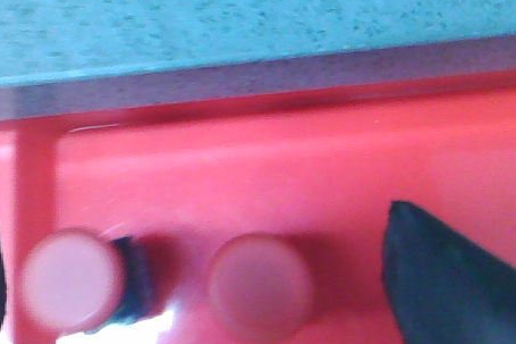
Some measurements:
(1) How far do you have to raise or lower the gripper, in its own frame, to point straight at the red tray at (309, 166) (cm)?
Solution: 5.8 centimeters down
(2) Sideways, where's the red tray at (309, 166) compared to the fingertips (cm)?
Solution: 5.6 centimeters right
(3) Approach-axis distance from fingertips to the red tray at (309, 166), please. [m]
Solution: Around 0.151 meters
